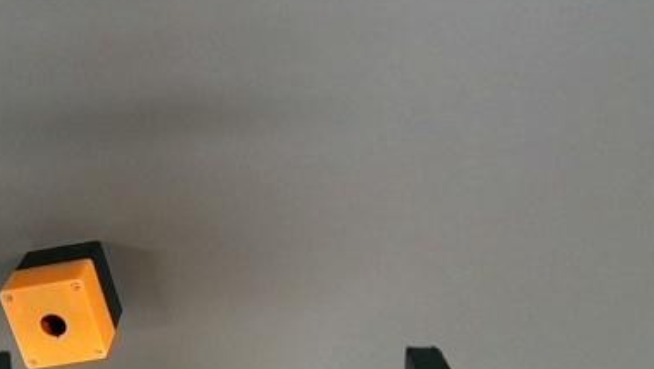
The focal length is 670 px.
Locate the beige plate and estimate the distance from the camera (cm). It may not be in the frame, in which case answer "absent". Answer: absent
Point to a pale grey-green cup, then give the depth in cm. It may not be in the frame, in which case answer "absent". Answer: absent
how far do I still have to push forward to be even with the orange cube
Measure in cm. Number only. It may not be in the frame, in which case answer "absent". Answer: 36.3
